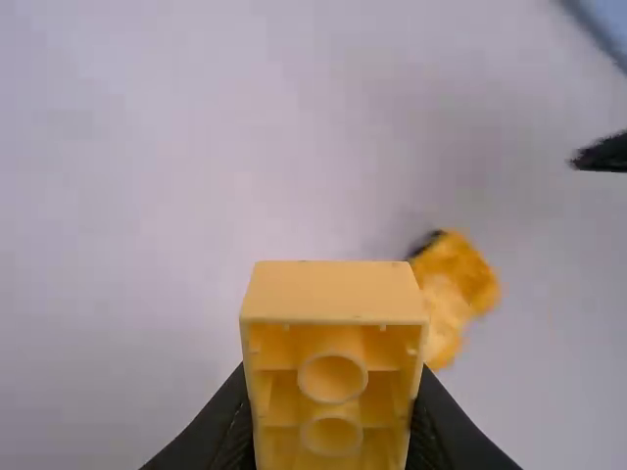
Prompt: how far to strafe and how far to raise or lower to aim at the yellow plastic block at (334, 330)
A. 0.2 cm to the right and 2.9 cm up
B. 0.2 cm to the right and 2.9 cm down
Response: A. 0.2 cm to the right and 2.9 cm up

